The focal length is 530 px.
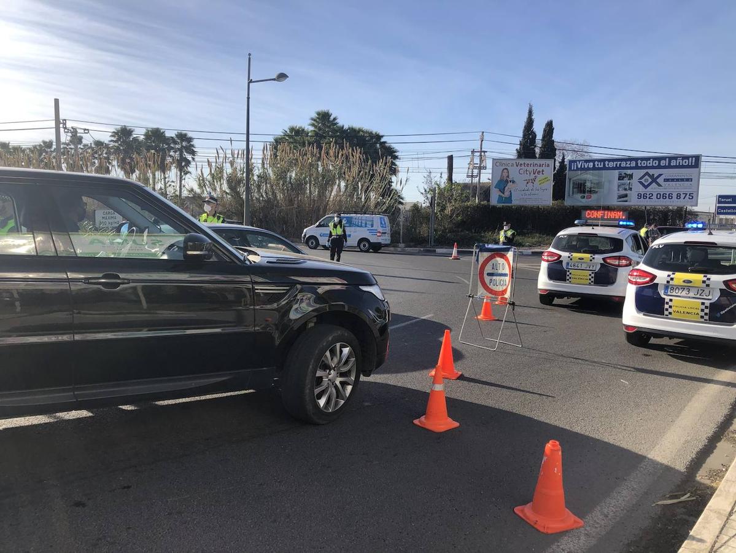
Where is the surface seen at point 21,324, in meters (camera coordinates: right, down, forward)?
(-2.05, 0.29, 3.13)

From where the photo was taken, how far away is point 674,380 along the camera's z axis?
613 centimetres

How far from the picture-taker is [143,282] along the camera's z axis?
351 centimetres

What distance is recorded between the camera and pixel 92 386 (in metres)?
3.43

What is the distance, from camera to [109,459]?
12.1 ft

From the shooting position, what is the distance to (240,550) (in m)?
2.78

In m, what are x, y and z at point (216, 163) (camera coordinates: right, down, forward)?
(-9.64, -7.16, 33.66)

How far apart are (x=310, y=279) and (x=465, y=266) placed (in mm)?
16454

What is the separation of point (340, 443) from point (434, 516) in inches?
44.2

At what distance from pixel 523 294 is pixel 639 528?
985 cm

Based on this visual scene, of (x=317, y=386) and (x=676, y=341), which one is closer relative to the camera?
(x=317, y=386)

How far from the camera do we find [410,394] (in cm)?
530

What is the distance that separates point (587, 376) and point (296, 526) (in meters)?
4.31

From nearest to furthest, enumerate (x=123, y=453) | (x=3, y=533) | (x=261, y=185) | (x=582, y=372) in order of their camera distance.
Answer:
(x=3, y=533)
(x=123, y=453)
(x=582, y=372)
(x=261, y=185)

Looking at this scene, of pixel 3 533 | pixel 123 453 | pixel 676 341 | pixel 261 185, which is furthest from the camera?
pixel 261 185

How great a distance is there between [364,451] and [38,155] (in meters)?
40.0

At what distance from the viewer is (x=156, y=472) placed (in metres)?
3.54

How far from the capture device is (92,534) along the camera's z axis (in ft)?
9.35

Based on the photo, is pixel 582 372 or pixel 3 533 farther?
pixel 582 372

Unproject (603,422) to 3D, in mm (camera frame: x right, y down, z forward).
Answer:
(2122, 1316, 4777)

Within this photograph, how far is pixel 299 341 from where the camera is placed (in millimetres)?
4266

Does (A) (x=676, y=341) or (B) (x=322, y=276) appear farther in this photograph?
(A) (x=676, y=341)

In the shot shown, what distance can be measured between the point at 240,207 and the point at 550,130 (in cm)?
3531
